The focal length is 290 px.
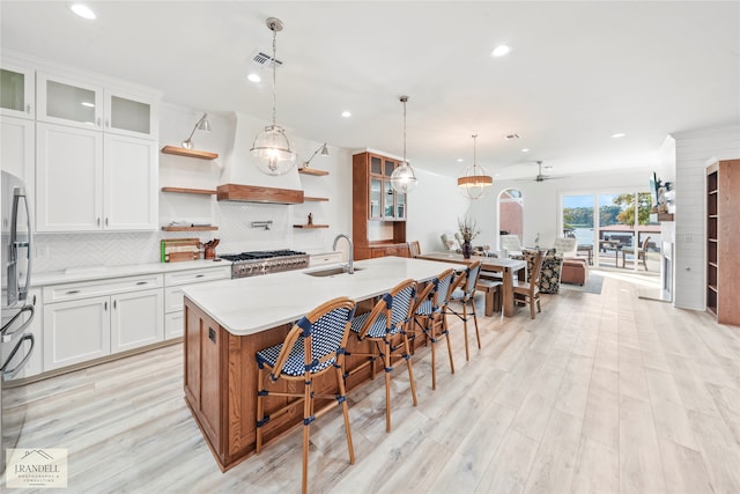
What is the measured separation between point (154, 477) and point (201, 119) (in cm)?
349

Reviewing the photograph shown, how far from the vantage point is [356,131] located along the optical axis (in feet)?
14.8

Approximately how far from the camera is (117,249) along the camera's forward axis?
3.22m

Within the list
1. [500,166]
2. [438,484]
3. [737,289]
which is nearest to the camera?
[438,484]

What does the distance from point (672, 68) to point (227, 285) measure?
14.5 feet

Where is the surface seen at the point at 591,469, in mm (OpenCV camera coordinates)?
(1242, 1245, 1625)

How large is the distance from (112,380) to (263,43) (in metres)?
3.11

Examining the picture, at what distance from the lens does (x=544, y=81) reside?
293 centimetres

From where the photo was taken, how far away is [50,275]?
263cm

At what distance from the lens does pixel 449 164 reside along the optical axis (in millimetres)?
7051

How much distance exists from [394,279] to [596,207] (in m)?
8.58

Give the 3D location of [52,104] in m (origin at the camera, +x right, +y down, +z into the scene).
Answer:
(-2.89, -1.29, 2.63)

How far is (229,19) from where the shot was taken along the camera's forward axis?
6.81 feet

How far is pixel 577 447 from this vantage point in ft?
5.86

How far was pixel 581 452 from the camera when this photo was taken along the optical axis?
1.74 m

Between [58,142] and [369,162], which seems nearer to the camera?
[58,142]

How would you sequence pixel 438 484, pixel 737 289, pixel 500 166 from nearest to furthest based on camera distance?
pixel 438 484, pixel 737 289, pixel 500 166

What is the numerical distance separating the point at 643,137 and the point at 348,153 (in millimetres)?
5052

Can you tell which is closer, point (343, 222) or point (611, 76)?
point (611, 76)

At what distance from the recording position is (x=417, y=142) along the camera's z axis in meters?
5.16

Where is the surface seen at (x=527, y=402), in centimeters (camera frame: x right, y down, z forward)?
(121, 119, 223)

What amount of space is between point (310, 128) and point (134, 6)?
2.56m
